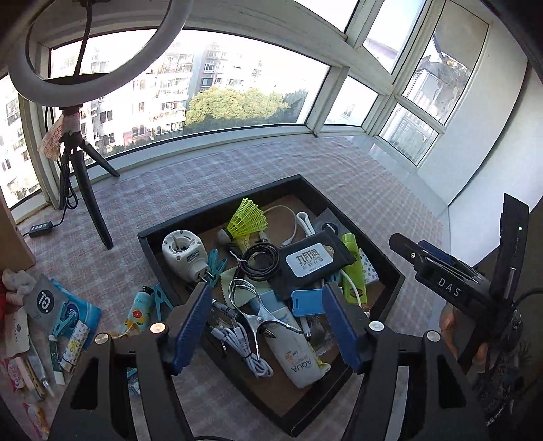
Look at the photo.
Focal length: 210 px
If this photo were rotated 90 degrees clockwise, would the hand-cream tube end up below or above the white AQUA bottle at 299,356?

Above

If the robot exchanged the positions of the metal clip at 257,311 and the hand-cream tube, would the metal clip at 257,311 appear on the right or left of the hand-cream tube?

Left

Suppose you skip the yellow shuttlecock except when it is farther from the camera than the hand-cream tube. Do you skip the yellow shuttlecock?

No

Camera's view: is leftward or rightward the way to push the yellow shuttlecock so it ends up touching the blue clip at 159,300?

Leftward

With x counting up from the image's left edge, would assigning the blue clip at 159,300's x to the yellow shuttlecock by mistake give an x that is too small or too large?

Too small

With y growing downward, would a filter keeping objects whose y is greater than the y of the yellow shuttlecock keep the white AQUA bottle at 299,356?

Yes

